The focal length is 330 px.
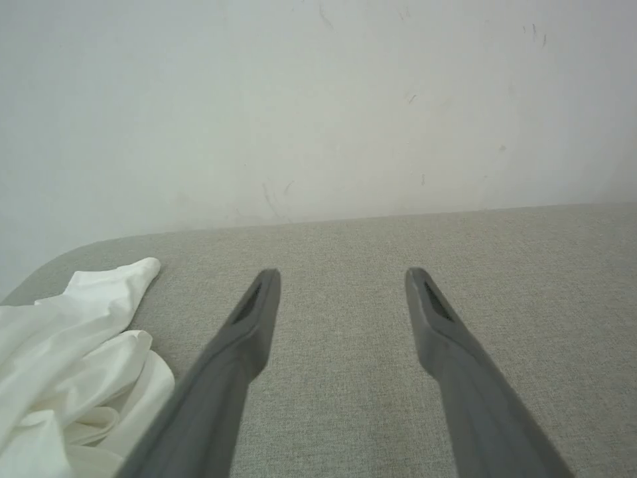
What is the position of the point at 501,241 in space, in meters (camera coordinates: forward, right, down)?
(0.346, 0.204, 0.003)

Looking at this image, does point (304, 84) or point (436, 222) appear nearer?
point (436, 222)

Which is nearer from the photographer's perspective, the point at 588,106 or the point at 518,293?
the point at 518,293

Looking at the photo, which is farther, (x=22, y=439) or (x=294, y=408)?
(x=294, y=408)

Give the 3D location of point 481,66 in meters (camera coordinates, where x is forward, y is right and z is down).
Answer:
(0.429, 0.227, -0.244)

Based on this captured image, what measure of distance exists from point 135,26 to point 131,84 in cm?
7.6

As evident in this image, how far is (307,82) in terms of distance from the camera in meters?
0.457

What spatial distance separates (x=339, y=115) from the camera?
48.2 cm

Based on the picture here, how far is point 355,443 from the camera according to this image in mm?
194

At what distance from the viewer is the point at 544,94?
1.460 ft

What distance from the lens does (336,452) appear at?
0.633 ft

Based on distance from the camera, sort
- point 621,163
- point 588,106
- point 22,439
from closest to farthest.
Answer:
point 22,439 → point 588,106 → point 621,163

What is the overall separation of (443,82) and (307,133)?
212mm

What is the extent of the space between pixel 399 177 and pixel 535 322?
340 mm

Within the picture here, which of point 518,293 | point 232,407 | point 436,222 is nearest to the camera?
point 232,407

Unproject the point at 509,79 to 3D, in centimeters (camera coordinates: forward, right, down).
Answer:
(43.6, 27.4, -23.1)

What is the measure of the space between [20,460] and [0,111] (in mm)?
552

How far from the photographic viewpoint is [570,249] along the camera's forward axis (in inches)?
12.60

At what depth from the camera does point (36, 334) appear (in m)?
0.242

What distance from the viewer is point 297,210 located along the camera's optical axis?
581 millimetres

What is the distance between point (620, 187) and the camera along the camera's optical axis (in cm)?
52.8

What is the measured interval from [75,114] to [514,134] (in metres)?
0.663

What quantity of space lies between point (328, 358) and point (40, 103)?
1.808 ft
